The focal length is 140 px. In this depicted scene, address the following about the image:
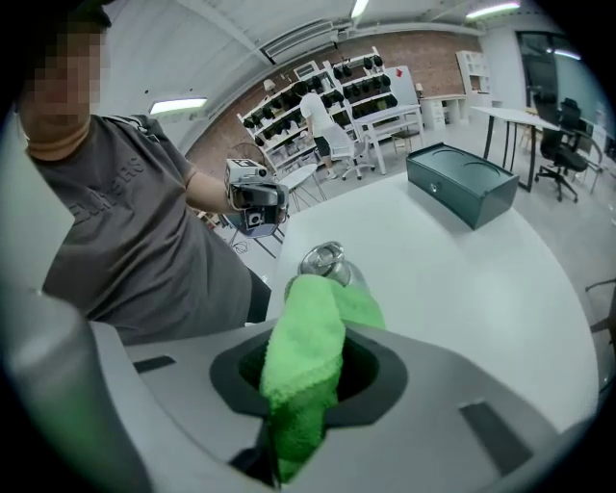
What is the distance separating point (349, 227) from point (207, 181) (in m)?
0.413

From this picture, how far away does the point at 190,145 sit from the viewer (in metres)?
2.905

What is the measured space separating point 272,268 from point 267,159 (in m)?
2.800

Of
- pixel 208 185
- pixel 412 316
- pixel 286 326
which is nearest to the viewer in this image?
pixel 286 326

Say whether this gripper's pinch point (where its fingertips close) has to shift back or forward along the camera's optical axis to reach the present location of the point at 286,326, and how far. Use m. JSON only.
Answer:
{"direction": "back", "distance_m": 0.032}

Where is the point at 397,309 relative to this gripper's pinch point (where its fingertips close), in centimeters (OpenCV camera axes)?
(13.8, 4.3, 8.7)

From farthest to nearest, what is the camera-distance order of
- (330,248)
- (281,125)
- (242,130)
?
1. (242,130)
2. (281,125)
3. (330,248)

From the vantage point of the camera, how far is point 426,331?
5.98 inches

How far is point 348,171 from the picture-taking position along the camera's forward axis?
2220mm

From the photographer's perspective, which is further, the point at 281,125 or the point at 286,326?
the point at 281,125

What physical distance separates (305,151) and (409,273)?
351.4 cm

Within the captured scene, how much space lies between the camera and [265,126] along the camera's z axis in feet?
8.092

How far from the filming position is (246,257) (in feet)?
7.217

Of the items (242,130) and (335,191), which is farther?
(242,130)

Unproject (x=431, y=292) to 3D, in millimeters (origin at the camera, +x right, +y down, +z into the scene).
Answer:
(185, 70, 180)

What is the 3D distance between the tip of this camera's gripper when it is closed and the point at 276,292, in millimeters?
244

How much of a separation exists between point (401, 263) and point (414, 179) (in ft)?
0.853

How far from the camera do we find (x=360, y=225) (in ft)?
1.128

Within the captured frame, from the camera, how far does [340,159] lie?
6.545 feet

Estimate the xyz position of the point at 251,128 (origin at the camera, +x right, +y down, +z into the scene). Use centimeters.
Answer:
(-127.5, -252.1, 247.3)

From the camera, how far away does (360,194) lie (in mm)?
429

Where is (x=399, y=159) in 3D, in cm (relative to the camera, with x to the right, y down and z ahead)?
(143.1, -141.1, 193.2)

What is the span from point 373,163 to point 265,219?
2567mm

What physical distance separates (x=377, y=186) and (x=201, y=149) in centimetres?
503.6

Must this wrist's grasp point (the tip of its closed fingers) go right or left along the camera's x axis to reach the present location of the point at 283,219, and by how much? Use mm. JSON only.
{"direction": "left", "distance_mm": 55}

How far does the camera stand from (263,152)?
2.880 m

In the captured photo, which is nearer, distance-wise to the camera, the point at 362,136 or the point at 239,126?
the point at 362,136
